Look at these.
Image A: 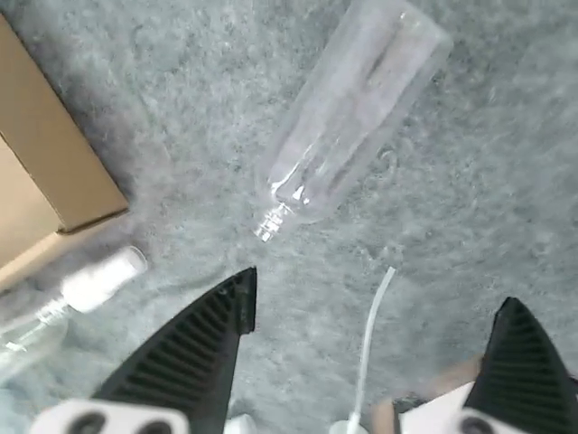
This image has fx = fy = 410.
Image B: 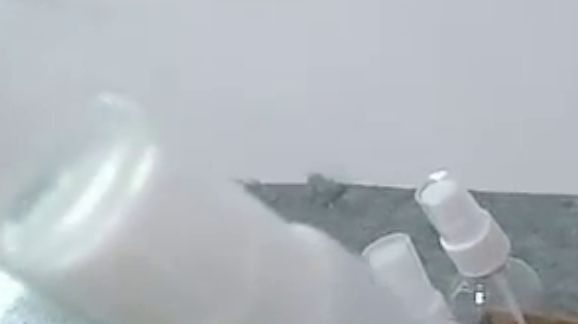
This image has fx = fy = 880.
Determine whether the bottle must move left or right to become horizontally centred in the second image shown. Left.
